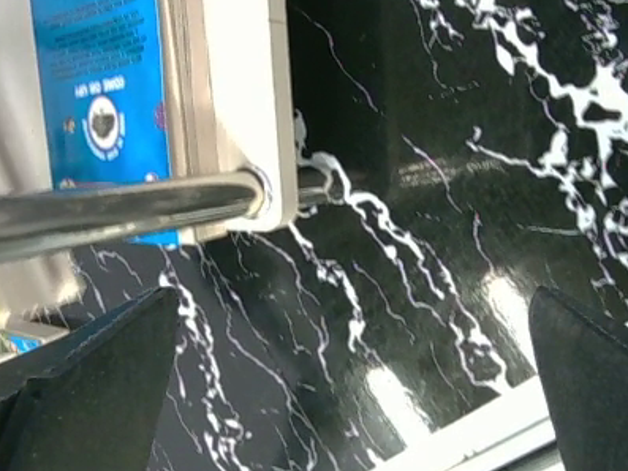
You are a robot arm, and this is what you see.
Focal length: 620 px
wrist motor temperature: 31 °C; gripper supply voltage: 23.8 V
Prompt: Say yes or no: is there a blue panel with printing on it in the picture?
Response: Yes, there is a blue panel with printing on it near the upper left.

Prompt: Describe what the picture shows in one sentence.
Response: A close view from a gripper shows a shiny metal bar attached to a pale object with a blue printed panel, over a glossy black surface with white marble-like veins.

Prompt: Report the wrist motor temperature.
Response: 31 °C

Prompt: Estimate the camera's range to the table near column 559, row 71. Tell me briefly.
Response: 29.2 centimetres or so.

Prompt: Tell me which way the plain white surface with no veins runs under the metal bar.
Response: The surface under the metal bar isn't plain white; it's black with white veins.

